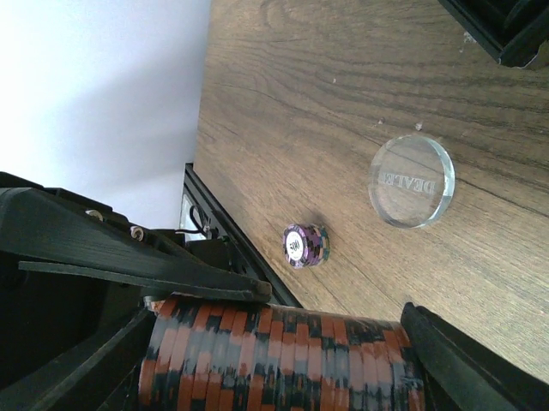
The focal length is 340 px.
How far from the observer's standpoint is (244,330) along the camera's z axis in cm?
8.0

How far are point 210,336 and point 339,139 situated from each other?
236mm

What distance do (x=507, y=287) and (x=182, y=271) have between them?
17.0 cm

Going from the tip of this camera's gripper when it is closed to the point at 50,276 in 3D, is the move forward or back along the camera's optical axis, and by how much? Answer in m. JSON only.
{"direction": "forward", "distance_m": 0.020}

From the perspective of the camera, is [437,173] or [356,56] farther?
[356,56]

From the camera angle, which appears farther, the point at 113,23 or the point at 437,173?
the point at 113,23

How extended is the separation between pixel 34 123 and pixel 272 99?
1.449 feet

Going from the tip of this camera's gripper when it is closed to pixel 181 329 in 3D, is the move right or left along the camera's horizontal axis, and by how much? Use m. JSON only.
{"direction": "left", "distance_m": 0.023}

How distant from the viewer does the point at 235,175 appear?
0.486 metres

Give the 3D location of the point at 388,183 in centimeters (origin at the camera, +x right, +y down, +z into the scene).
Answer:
(8.0, -1.5, 23.3)

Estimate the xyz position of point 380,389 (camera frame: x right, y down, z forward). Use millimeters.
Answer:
(23, 40, 71)

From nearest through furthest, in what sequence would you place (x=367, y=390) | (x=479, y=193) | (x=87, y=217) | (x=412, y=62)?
1. (x=367, y=390)
2. (x=87, y=217)
3. (x=479, y=193)
4. (x=412, y=62)

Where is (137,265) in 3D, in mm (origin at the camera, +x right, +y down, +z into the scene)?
(-37, 16, 91)

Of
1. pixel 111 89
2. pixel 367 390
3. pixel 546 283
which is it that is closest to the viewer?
pixel 367 390

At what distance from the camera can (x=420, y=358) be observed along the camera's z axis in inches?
2.61

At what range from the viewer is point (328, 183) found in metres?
0.301

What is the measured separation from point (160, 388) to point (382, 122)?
224mm

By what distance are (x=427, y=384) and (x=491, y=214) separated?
0.148 metres

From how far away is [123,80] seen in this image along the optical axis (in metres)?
0.595

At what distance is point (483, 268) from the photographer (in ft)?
0.602

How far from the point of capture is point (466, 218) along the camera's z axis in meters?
0.191

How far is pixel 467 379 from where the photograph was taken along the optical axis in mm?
53

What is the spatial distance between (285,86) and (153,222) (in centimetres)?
50.4

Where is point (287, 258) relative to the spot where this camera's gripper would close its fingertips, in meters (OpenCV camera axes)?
(0.013, 0.015, 0.221)

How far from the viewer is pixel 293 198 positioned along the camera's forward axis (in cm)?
35.0

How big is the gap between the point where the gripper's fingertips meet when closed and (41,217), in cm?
7.5

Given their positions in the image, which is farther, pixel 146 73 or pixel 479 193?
pixel 146 73
